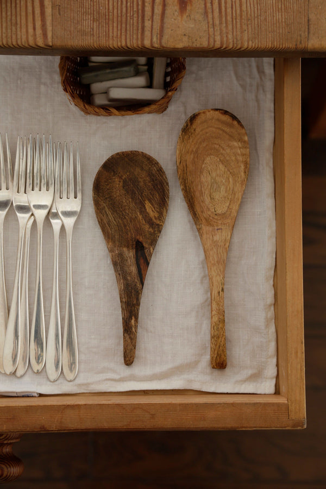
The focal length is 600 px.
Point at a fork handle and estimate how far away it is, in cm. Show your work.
Pixel: (24, 306)
Edges: (21, 376), (30, 216)
Apparent size = √((30 − 21)² + (376 − 216)²) = 160 px
Physical size ≈ 13.6 cm
Distance from the camera = focal length × physical size / apparent size = 600 × 13.6 / 160 = 51.0 cm
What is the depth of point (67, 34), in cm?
46.6
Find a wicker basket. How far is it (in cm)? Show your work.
Pixel: (85, 94)
Edges: (62, 86), (176, 89)
Apparent size = √((176 − 62)² + (89 − 86)²) = 114 px
Physical size ≈ 10.1 cm
Distance from the camera = focal length × physical size / apparent size = 600 × 10.1 / 114 = 53.2 cm
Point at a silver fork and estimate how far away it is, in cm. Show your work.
Pixel: (68, 221)
Edges: (65, 143), (70, 379)
Apparent size = √((70 − 65)² + (379 − 143)²) = 236 px
Physical size ≈ 20.7 cm
Distance from the camera = focal length × physical size / apparent size = 600 × 20.7 / 236 = 52.6 cm
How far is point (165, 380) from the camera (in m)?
0.521
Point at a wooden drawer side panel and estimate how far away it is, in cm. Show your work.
Pixel: (288, 236)
Edges: (285, 59), (293, 418)
Apparent size = √((293 − 285)² + (418 − 59)²) = 359 px
Physical size ≈ 29.4 cm
Distance from the camera = focal length × physical size / apparent size = 600 × 29.4 / 359 = 49.1 cm
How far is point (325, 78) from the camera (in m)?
0.673
